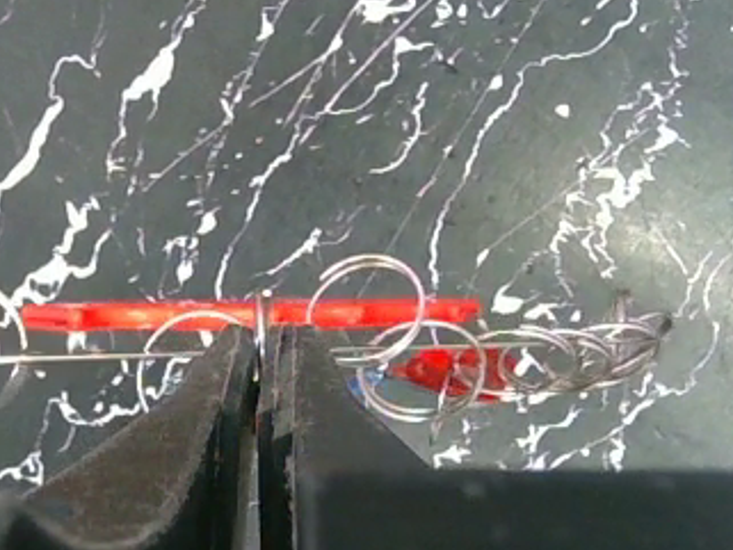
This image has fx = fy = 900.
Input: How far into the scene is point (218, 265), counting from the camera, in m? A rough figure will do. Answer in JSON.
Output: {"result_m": 0.36}
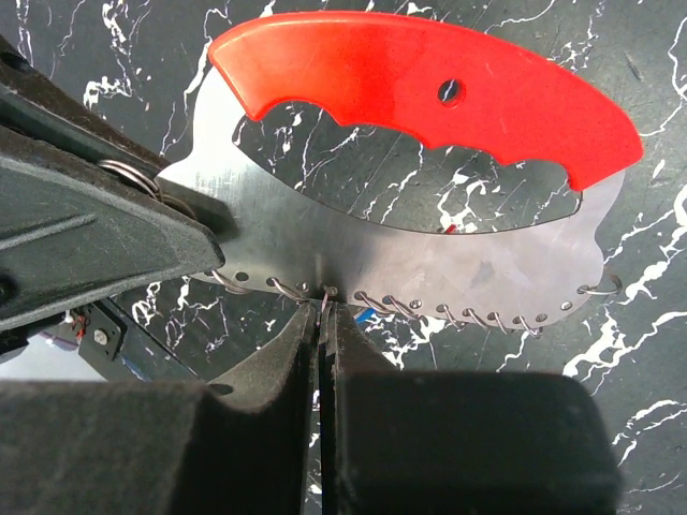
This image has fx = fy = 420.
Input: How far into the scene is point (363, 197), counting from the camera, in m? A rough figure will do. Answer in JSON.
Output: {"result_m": 0.31}
